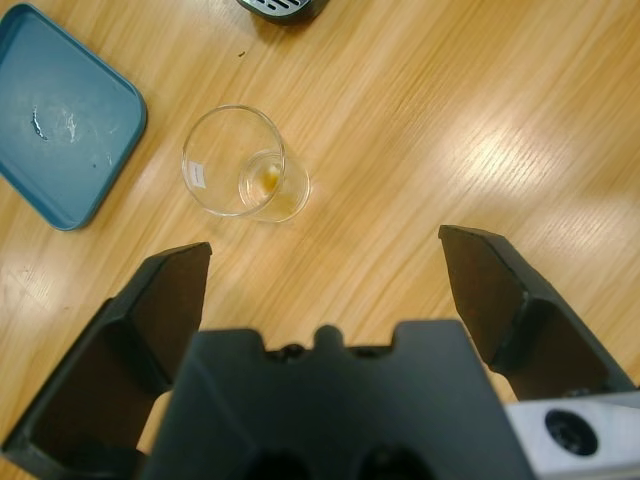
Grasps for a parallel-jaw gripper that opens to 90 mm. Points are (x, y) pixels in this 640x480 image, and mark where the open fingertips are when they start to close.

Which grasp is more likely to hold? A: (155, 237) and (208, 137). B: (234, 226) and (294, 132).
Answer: B

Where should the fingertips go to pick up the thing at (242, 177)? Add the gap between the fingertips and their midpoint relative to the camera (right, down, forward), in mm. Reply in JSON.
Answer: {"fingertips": [[246, 225], [291, 136]], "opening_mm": 90, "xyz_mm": [-54, -71, 271]}

